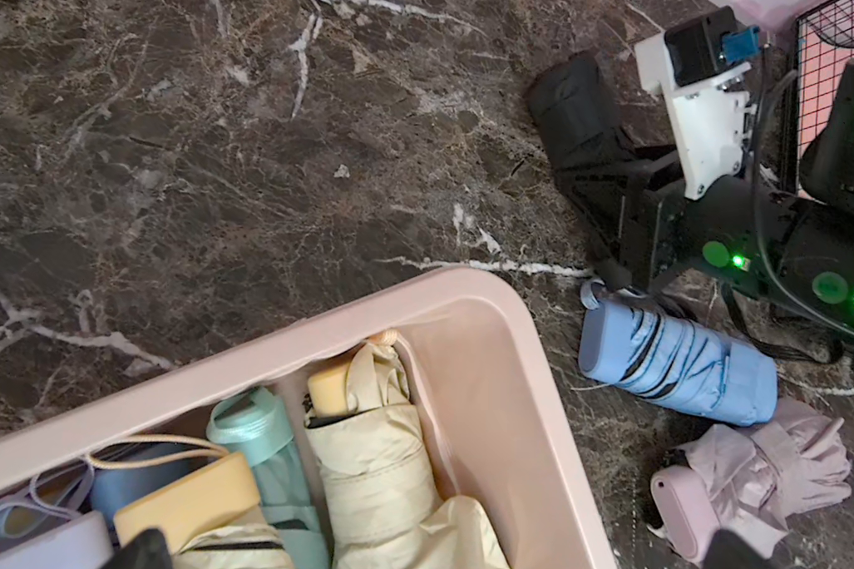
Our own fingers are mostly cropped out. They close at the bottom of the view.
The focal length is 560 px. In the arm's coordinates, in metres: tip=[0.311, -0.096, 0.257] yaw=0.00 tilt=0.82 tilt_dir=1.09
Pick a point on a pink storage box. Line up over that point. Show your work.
Pink storage box: at (262, 361)
Where the gripper would land: (257, 449)
Offset right in the image: about -0.015 m
Offset up in the image: about 0.034 m
Image right, in the arm's axes = (cos(yaw), sin(yaw)) = (cos(0.00), sin(0.00)) = (1.000, 0.000)
Image up, in the arm's axes = (-sin(yaw), cos(yaw)) = (0.000, 1.000)
Move = offset right * image right + offset up * image up = -0.015 * (1.000, 0.000) + 0.034 * (0.000, 1.000) = (-0.015, 0.034) m
New position = tip + move = (0.311, -0.096) + (-0.015, 0.034) = (0.296, -0.062) m
Distance to move = sqrt((-0.015)^2 + 0.034^2) = 0.037 m
Already lined up (within 0.02 m)? 0.037 >= 0.02, so no
